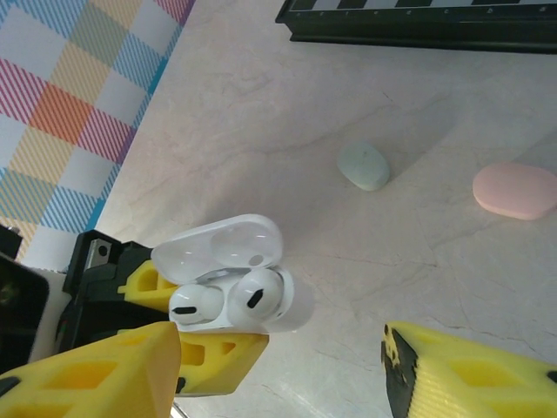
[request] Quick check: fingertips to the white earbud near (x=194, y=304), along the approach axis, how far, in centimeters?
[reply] about 3.4 centimeters
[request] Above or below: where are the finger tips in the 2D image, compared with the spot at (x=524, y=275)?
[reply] below
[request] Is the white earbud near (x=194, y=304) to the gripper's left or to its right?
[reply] left
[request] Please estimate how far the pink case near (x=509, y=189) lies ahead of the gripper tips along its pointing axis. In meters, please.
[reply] about 0.184 meters
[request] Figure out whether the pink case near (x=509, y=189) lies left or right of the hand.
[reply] right
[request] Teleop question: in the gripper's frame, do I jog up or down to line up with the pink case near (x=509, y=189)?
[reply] down
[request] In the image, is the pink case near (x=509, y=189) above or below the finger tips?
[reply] above
